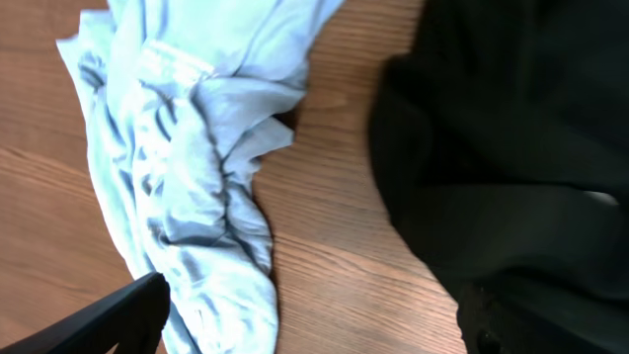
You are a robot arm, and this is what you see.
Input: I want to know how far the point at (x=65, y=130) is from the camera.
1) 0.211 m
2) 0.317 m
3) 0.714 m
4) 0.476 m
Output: 2
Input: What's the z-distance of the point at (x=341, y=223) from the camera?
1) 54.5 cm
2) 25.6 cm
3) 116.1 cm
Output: 2
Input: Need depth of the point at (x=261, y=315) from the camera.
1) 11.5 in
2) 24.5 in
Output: 1
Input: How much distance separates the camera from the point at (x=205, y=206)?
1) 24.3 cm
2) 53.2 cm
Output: 1
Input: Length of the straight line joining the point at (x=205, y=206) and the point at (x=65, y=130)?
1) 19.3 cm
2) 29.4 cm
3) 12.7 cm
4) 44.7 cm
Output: 1
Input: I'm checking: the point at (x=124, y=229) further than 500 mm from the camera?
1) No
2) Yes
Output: 1
